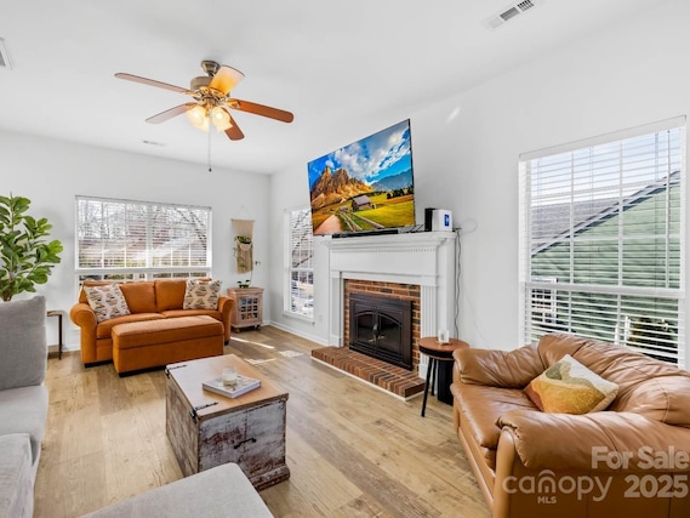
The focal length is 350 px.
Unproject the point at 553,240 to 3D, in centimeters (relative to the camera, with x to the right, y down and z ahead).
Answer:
(157, -14, 270)

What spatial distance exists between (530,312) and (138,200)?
5108mm

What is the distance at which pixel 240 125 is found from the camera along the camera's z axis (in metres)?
3.90

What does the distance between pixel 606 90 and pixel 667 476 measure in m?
2.26

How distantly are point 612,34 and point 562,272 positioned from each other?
1605 millimetres

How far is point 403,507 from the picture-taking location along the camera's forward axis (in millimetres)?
1760

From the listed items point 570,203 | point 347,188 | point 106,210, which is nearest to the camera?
point 570,203

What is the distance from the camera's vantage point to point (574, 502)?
4.51 feet

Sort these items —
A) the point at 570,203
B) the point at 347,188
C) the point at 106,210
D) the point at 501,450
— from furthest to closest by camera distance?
1. the point at 106,210
2. the point at 347,188
3. the point at 570,203
4. the point at 501,450

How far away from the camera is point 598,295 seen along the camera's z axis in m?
2.50

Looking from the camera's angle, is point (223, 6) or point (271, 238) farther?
point (271, 238)

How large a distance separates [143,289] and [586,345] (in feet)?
15.8

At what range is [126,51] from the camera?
246cm

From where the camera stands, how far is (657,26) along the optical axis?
7.16ft

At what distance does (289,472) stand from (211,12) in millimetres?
2795

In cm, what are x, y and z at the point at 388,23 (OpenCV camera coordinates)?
(28, -152, 225)

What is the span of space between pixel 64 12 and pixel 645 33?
11.8 feet

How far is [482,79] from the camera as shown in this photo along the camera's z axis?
298 centimetres

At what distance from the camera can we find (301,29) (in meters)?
2.29

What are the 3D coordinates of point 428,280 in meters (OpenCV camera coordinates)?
(0.79, 0.21, 3.35)

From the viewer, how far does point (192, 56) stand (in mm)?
2527

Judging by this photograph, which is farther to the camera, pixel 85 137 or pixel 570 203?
pixel 85 137

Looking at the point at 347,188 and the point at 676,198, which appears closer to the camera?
the point at 676,198
